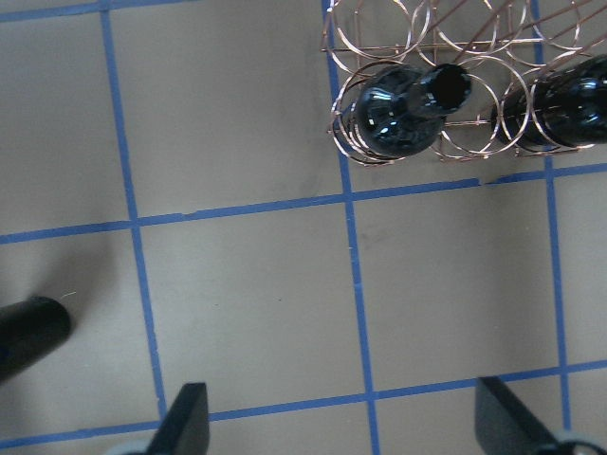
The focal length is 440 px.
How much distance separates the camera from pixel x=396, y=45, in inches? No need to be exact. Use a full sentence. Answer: From where the picture was taken, pixel x=396, y=45 is about 19 inches away.
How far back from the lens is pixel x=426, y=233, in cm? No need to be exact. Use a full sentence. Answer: The range from the camera to pixel x=426, y=233 is 51 centimetres.
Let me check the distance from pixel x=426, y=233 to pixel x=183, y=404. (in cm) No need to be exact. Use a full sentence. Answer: The segment joining pixel x=426, y=233 and pixel x=183, y=404 has a length of 42 centimetres.
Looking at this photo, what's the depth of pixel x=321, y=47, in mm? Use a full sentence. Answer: The estimated depth of pixel x=321, y=47 from the camera is 488 millimetres.
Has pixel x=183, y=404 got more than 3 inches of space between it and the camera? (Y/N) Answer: Y
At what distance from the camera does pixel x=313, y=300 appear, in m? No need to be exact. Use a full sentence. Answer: In this image, the depth of pixel x=313, y=300 is roughly 0.51 metres.
